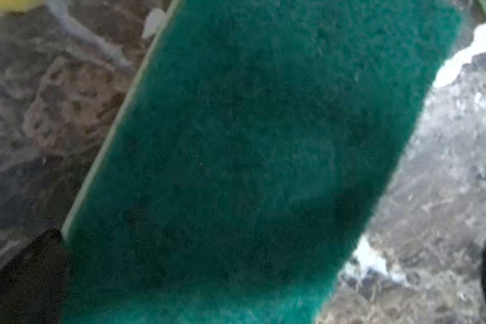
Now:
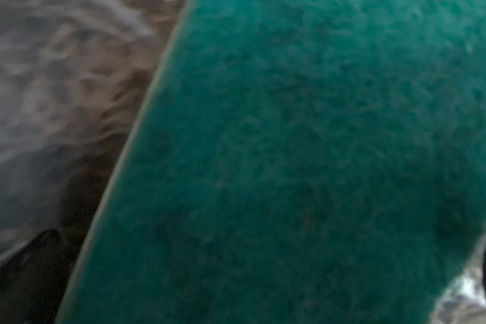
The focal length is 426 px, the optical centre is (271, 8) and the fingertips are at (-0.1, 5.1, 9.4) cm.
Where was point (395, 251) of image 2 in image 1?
[306, 231]
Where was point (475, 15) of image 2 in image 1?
[360, 55]
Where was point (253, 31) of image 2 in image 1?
[203, 63]
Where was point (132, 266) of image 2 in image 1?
[104, 245]
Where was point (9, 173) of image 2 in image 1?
[6, 181]
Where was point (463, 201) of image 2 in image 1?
[355, 191]
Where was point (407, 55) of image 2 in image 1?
[313, 82]
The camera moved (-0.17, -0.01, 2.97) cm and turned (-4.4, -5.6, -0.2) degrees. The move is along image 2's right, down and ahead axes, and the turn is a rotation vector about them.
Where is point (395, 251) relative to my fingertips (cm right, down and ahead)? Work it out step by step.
Same point in image 1: (306, 231)
Lens distortion: small
Corrected for the turn = (306, 231) rotated by (4.4, 5.6, 0.2) degrees = (346, 193)
Parallax in y = 193 − 251 = -58 px
Pixels from centre = 193 − 8 = 185 px
Depth = (focal length × move down − pixels from centre × move ahead) / parallax = (426 × (-0.01) − 185 × 2.97) / (-58) = (-4.26 − 549.45) / (-58) = -553.71 / (-58) = 9.5 cm
Right of the camera ≈ 2.8 cm
Down from the camera ≈ 5.1 cm
From the fingertips = (right, down, depth) − fingertips = (2.8, 5.1, 9.5) − (-0.1, 5.1, 9.4) = (2.9, 0.0, 0.1) cm
Would closing now pinch that exact spot? maybe
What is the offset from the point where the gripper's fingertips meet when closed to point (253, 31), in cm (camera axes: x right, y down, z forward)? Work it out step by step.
Same point in image 1: (203, 63)
Lens distortion: small
Corrected for the turn = (203, 63) rotated by (4.4, 5.6, 0.2) degrees = (245, 29)
Parallax in x = 245 − 253 = -8 px, too small to triangulate
Estimated depth ≈ 8.2 cm
Right of the camera = (x − centre x) × depth / focal length = (253 − 271) × 8.2 / 426 = -0.3 cm
Down from the camera = (y − centre y) × depth / focal length = (31 − 8) × 8.2 / 426 = 0.4 cm
From the fingertips = (right, down, depth) − fingertips = (-0.3, 0.4, 8.2) − (-0.1, 5.1, 9.4) = (-0.2, -4.7, -1.2) cm
Would closing now pinch that exact spot? no
